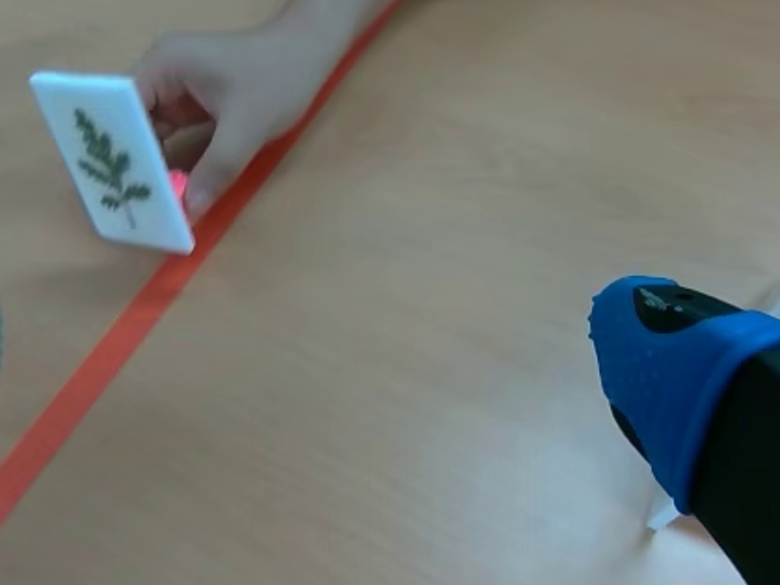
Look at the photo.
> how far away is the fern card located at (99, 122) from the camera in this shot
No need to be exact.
~0.34 m
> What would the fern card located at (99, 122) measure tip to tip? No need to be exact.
~0.09 m
